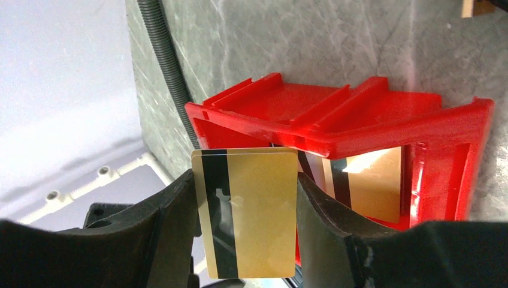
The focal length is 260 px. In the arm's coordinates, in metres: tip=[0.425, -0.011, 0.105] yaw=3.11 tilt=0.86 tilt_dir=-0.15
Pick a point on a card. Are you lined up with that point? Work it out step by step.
Card: at (244, 177)
Going straight down, the gripper lands at: (248, 175)
Gap right in the image ≈ 0.006 m
Gap up in the image ≈ 0.010 m
Image right, in the arm's axes = (cos(yaw), sin(yaw)) = (cos(3.11), sin(3.11)) = (-1.000, 0.032)
Image up, in the arm's axes = (-sin(yaw), cos(yaw)) = (-0.032, -1.000)
Move = gap right × image right + gap up × image up = 0.006 × (-1.000, 0.032) + 0.010 × (-0.032, -1.000) = (-0.006, -0.010) m
Target = tip + move = (0.425, -0.011) + (-0.006, -0.010) = (0.419, -0.021) m
Length of the move = √((-0.006)² + (-0.010)²) = 0.012 m
Lined up (within 0.02 m)? 0.012 < 0.02, so yes
